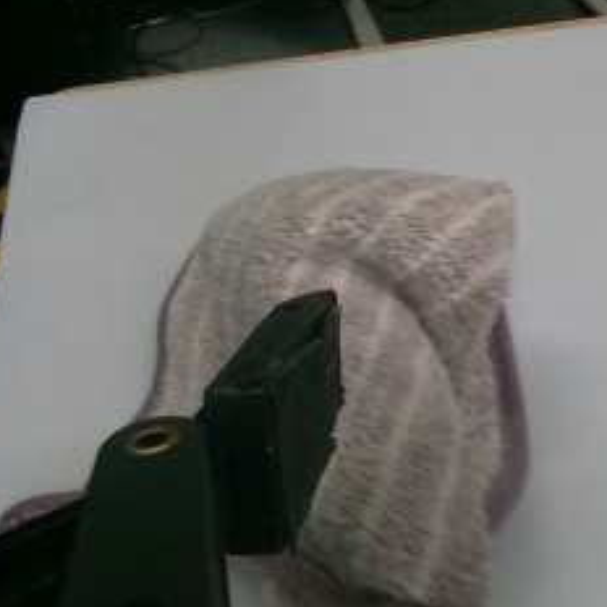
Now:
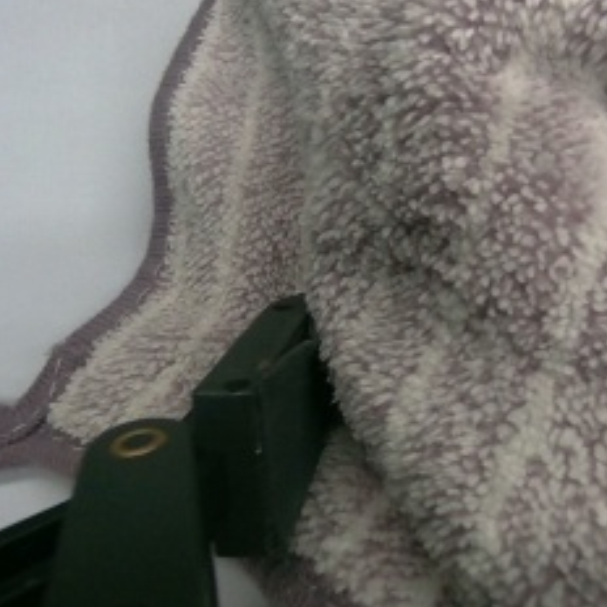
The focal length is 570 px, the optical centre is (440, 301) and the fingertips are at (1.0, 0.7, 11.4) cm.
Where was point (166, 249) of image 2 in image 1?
[162, 384]
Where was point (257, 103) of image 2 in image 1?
[211, 295]
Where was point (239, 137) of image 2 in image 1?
[201, 314]
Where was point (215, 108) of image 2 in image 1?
[191, 302]
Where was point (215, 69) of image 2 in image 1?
[192, 283]
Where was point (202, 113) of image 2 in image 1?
[184, 306]
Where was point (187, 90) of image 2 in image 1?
[178, 296]
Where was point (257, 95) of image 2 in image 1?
[211, 292]
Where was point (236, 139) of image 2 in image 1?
[200, 316]
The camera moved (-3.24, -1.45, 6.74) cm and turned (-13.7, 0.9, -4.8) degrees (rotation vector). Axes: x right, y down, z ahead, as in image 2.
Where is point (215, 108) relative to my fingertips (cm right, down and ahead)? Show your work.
In image 1: (191, 302)
Lens distortion: too large to triangulate
Depth by eye ~ 10.8 cm
Right of the camera = (x - centre x) * depth / focal length = (215 - 440) * 10.8 / 570 = -4.3 cm
Down from the camera = (y - centre y) * depth / focal length = (108 - 301) * 10.8 / 570 = -3.7 cm
Offset = (right, down, depth) - fingertips = (-4.3, -3.7, 10.8) - (1.0, 0.7, 11.4) = (-5.3, -4.4, -0.6) cm
If I closed now, would that point be between the fingertips? no
